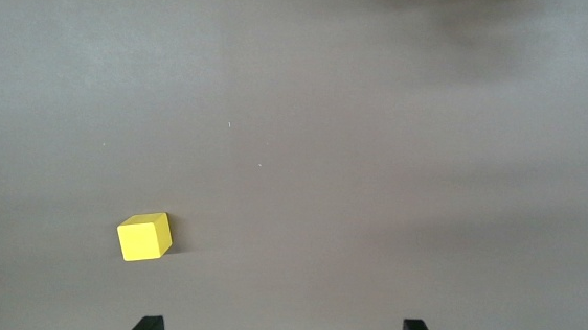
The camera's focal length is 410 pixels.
Operator: How wide is the yellow block seen at [145, 238], for grasping purposes?
Robot: 6.3 cm.
Operator: Depth to the yellow block seen at [145, 238], please.
Robot: 51.7 cm.
